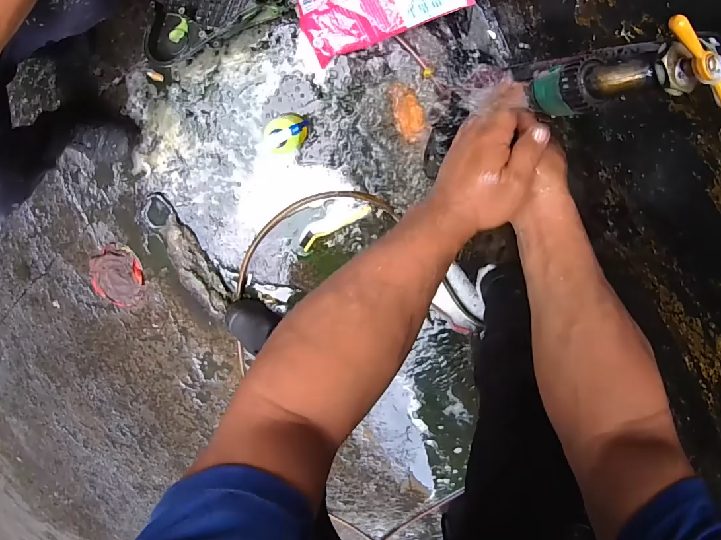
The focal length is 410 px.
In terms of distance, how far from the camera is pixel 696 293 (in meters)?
0.40

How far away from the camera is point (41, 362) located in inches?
41.02

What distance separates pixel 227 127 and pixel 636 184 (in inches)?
29.62

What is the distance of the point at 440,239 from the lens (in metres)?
0.32

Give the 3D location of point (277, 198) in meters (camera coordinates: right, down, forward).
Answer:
(-0.177, -0.148, 0.839)

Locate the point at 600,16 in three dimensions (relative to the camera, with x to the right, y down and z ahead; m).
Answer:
(0.275, -0.296, 0.344)

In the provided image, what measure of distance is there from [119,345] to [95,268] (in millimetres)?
236

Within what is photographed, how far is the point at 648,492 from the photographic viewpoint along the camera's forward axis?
7.64 inches

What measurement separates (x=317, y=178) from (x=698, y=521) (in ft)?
2.65

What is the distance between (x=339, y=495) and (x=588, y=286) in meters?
1.23

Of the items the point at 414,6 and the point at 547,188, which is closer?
the point at 547,188

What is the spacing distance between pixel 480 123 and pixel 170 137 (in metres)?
0.70

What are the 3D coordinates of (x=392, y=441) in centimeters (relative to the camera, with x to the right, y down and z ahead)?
(8.4, 50.1, 111.2)

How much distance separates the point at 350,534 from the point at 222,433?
1473 millimetres

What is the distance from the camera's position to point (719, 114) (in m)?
0.24

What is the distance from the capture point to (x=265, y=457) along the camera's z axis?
0.22 meters

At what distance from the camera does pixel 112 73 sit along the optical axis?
717 millimetres

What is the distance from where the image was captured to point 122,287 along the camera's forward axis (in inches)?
36.33

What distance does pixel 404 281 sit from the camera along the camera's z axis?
12.25 inches
